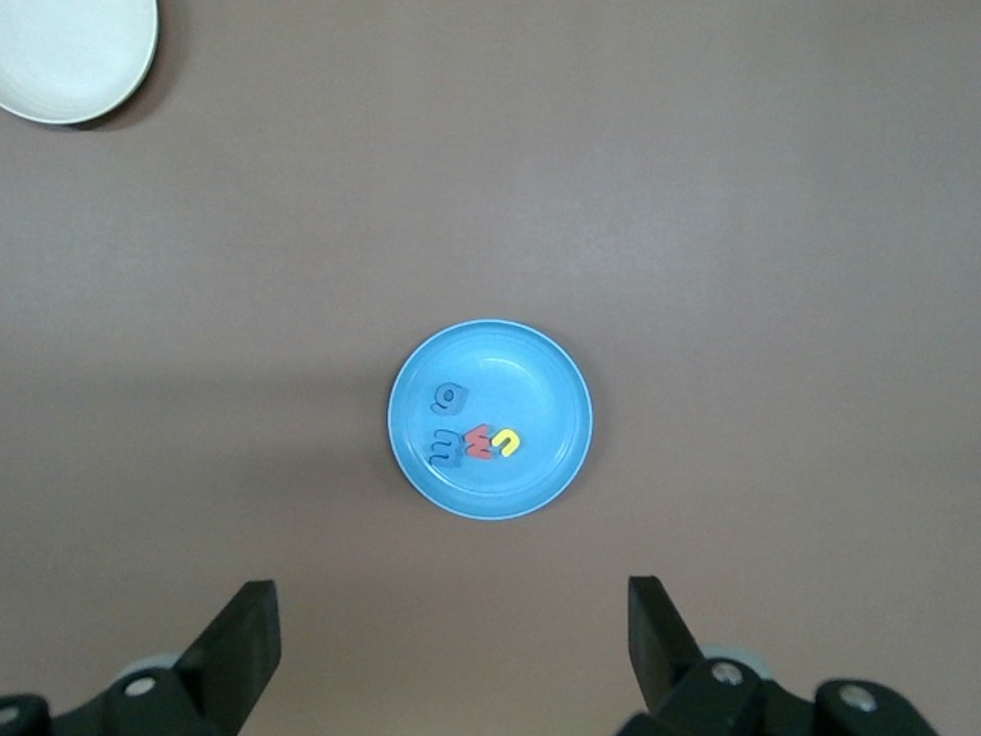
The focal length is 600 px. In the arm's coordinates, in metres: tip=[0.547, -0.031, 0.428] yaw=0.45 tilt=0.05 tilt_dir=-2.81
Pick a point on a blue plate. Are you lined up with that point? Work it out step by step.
Blue plate: at (488, 407)
Going straight down, the gripper lands at: (498, 383)
Error right in the image ≈ -0.011 m
Error up in the image ≈ -0.023 m
Image right, in the arm's axes = (cos(yaw), sin(yaw)) = (cos(0.45), sin(0.45)) = (0.900, 0.435)
Image up, in the arm's axes = (-sin(yaw), cos(yaw)) = (-0.435, 0.900)
Move = error right × image right + error up × image up = -0.011 × (0.900, 0.435) + (-0.023) × (-0.435, 0.900) = (0.000, -0.025) m
New position = tip + move = (0.547, -0.031) + (0.000, -0.025) = (0.547, -0.056) m
Length of the move = √(0.000² + (-0.025)²) = 0.025 m
Lined up (within 0.02 m)? 0.025 ≥ 0.02, so no
